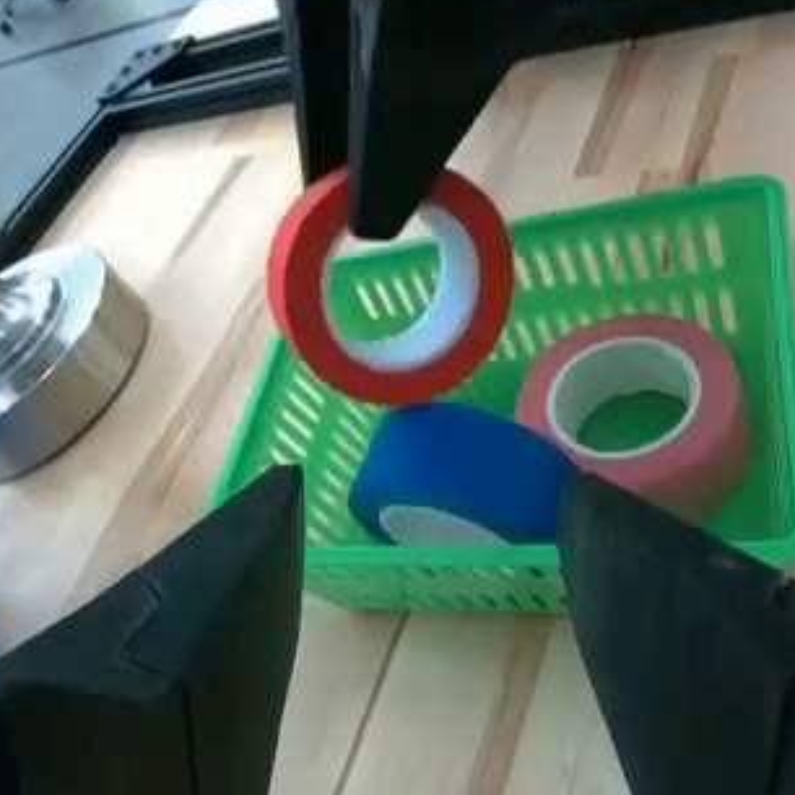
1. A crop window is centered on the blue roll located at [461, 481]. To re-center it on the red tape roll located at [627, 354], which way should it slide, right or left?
right
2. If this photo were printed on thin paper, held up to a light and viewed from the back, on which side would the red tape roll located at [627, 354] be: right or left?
left
